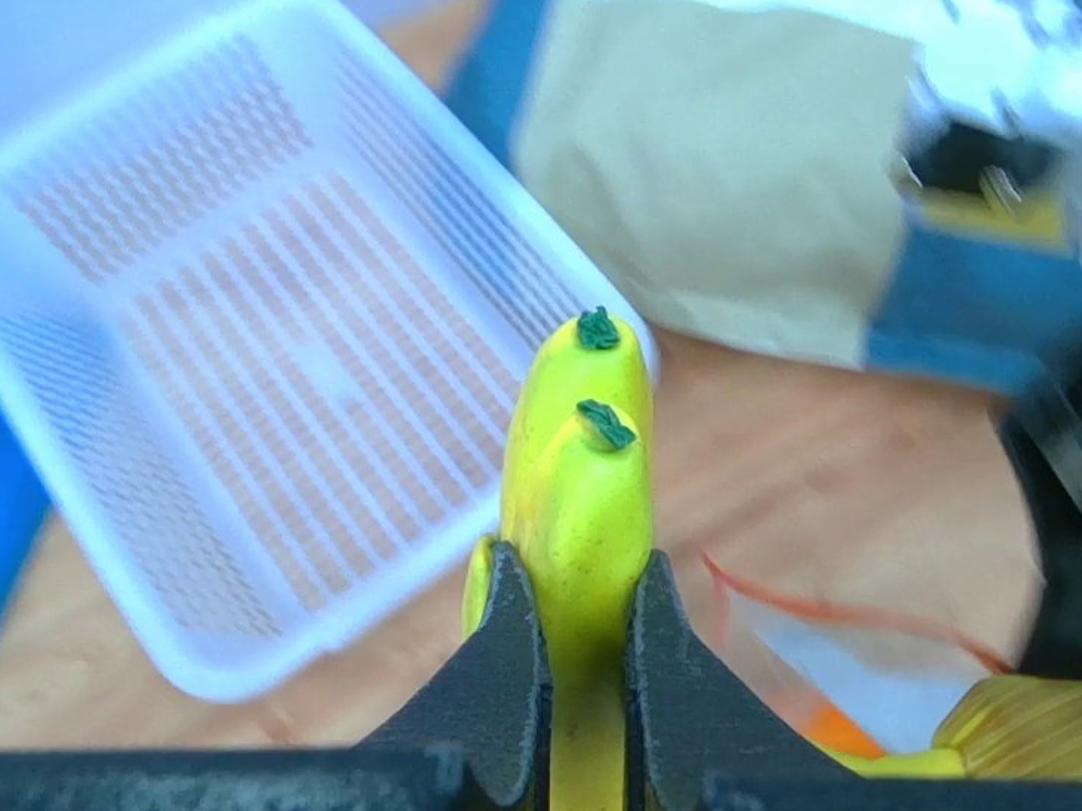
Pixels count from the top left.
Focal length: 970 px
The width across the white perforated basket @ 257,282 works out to 26.6 cm.
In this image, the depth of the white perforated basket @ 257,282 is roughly 60.0 cm.
